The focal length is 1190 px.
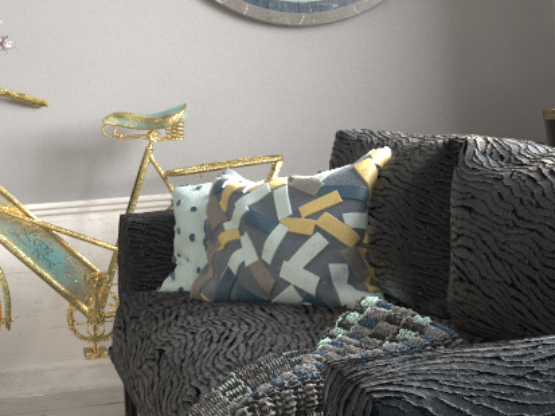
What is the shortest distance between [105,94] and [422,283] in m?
1.63

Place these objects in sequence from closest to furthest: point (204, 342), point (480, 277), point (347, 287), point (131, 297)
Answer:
1. point (480, 277)
2. point (204, 342)
3. point (347, 287)
4. point (131, 297)

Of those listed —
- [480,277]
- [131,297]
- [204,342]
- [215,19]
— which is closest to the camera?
[480,277]

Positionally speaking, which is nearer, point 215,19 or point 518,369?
point 518,369

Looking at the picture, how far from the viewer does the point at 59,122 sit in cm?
385

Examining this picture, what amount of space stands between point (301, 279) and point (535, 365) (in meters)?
1.40

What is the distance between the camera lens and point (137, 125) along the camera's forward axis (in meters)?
3.68

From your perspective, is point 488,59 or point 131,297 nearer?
point 131,297

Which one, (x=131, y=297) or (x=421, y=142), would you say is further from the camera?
(x=131, y=297)

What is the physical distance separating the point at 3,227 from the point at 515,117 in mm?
1812

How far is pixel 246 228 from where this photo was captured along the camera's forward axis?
9.46 feet

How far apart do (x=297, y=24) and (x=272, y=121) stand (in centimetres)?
34

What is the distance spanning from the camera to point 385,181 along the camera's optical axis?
9.11 feet

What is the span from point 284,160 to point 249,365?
1.99 meters

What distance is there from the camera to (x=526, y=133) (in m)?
4.24

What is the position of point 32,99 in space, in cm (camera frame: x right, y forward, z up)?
(-71, 345, 31)

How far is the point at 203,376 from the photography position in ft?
7.61

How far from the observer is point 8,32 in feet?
12.4

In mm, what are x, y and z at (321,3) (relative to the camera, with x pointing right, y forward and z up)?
(152, 3993, 692)

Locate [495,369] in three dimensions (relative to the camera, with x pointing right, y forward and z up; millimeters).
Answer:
(238, 1356, -174)

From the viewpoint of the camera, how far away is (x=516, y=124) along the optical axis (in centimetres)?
423

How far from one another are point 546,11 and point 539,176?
2.27 meters

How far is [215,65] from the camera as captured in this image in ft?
13.0
